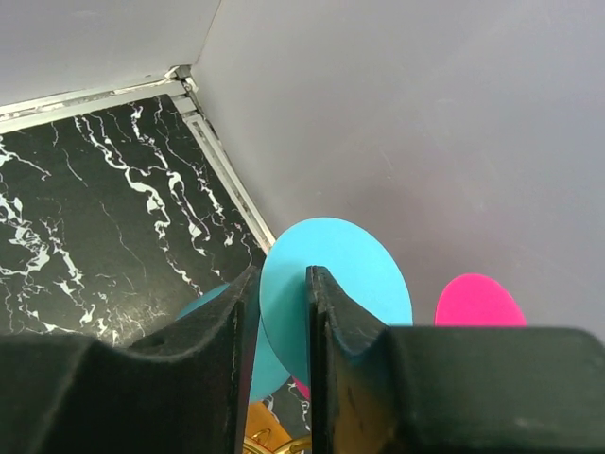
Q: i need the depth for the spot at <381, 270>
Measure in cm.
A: approximately 16.6 cm
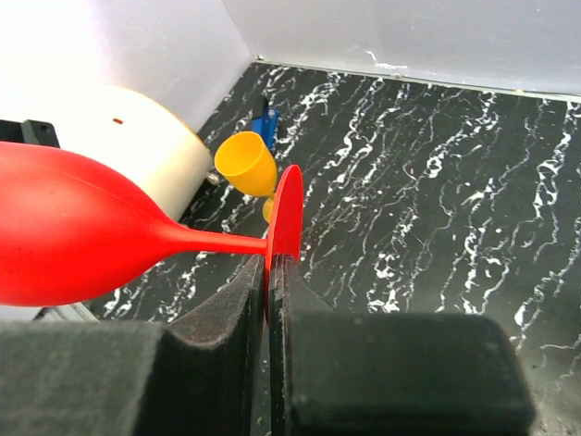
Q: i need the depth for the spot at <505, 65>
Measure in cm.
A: approximately 61.4 cm
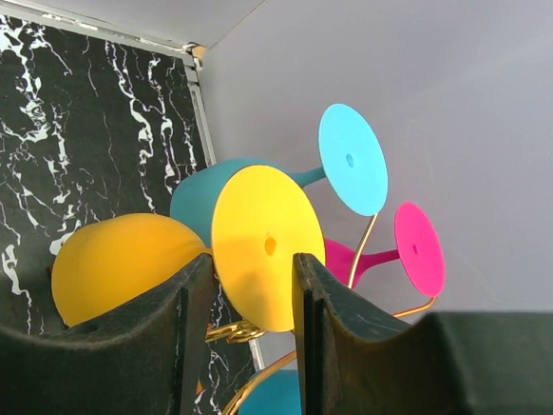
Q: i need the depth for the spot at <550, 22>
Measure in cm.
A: approximately 33.9 cm
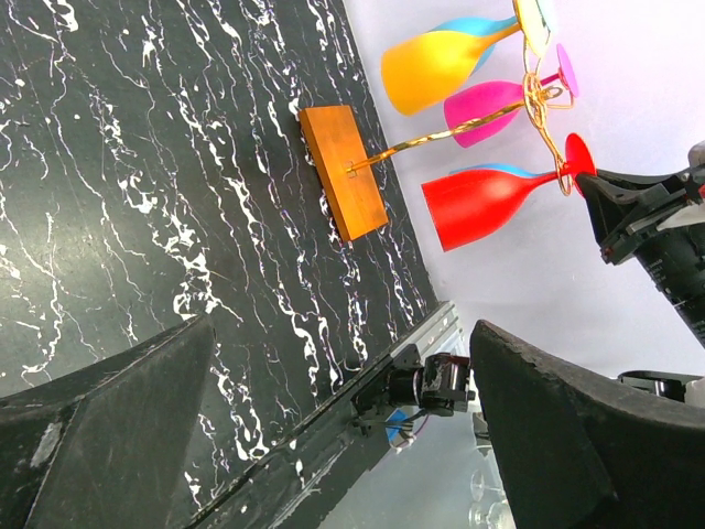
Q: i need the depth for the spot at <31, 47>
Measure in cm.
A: approximately 39.1 cm
